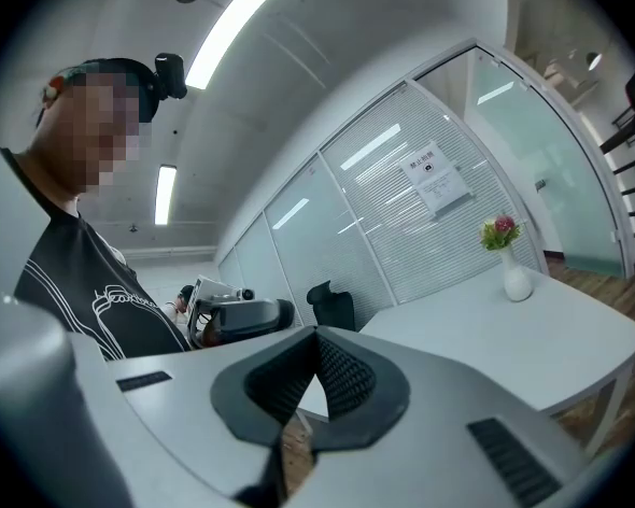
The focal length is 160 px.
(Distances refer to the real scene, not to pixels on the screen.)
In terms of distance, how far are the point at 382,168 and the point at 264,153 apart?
1.809m

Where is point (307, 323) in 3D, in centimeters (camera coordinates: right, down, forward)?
(-12.1, 81.1, 181.6)

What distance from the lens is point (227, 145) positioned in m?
2.154

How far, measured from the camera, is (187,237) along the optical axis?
3.234 m

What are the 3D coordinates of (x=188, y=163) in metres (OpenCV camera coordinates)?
(-2.129, -1.485, 2.064)

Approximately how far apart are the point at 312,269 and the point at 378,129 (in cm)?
147.3

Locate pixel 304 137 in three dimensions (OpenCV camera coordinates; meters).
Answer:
(-0.164, -1.372, 1.663)

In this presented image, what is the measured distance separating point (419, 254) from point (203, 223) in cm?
389.7

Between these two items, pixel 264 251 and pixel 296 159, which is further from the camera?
pixel 264 251

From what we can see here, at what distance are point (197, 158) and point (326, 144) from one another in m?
2.189

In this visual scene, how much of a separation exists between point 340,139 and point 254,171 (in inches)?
60.05

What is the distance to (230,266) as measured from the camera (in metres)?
2.998

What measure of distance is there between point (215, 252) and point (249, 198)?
188.7 cm

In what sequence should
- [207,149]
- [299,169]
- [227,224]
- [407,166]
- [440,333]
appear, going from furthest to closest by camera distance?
[227,224] > [207,149] > [299,169] > [407,166] > [440,333]

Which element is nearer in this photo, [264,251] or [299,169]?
[299,169]

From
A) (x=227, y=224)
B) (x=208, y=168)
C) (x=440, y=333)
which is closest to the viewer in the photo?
(x=440, y=333)

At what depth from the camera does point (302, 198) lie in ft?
5.647

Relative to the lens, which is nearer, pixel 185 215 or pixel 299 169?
pixel 299 169

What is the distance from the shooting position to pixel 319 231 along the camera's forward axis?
1618 millimetres

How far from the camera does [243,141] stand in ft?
7.215

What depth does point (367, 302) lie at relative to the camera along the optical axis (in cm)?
134.5

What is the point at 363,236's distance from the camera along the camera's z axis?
1.328m

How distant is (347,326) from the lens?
126.1 centimetres
